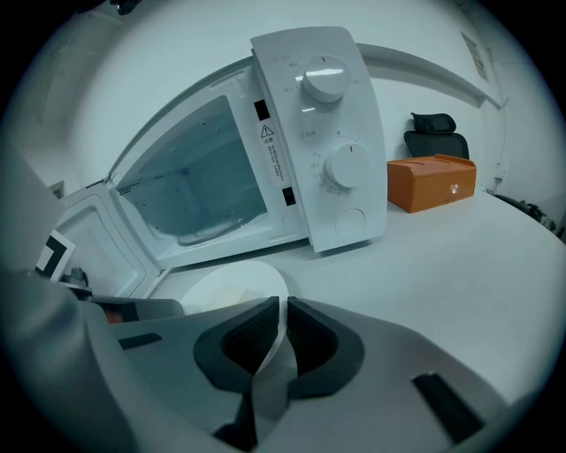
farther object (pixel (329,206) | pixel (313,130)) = pixel (329,206)
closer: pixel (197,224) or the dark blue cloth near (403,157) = no dark blue cloth in view
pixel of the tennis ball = not in the image
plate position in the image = (232,285)
